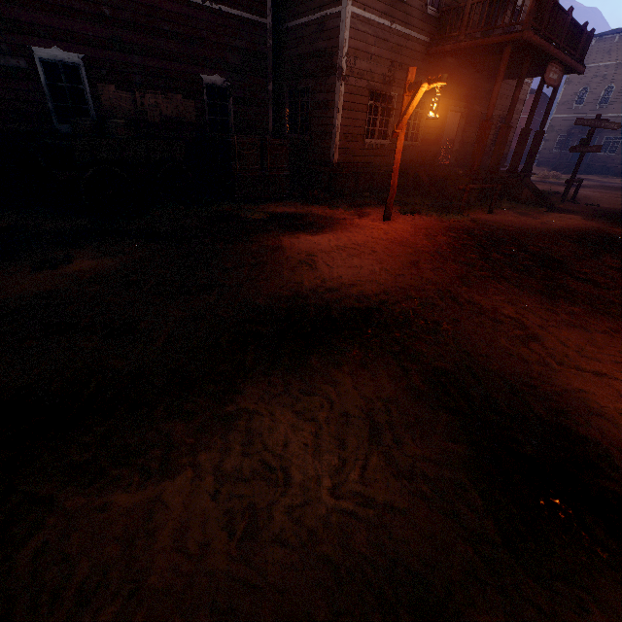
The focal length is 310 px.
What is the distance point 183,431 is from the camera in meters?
2.28

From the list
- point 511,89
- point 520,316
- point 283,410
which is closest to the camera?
point 283,410

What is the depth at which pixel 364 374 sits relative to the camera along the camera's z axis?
295cm

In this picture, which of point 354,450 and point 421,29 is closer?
point 354,450

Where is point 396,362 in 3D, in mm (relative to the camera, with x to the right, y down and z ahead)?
(858, 515, 3139)

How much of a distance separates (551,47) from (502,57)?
6.09 ft

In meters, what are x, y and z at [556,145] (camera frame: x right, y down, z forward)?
(27.49, -18.57, 34.84)

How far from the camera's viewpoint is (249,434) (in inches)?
90.4

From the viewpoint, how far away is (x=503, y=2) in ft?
41.2

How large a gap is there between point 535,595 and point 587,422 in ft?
5.38

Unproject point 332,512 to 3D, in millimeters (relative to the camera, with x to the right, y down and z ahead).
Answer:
(129, 1190, 1836)

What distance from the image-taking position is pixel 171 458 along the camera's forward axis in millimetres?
2100

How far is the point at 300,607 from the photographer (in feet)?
4.81

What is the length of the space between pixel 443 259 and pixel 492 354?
3150 millimetres

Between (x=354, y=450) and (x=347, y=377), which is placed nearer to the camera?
(x=354, y=450)

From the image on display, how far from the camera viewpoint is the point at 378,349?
3301 millimetres

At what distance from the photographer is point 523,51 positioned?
34.5ft

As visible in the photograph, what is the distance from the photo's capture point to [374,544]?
1722 millimetres

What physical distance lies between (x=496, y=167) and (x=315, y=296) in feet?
37.9

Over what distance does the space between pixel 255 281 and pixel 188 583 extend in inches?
142

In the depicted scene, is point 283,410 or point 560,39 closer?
point 283,410

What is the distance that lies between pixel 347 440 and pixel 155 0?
37.9 ft

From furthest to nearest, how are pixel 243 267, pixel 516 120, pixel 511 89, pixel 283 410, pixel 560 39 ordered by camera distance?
pixel 516 120
pixel 511 89
pixel 560 39
pixel 243 267
pixel 283 410
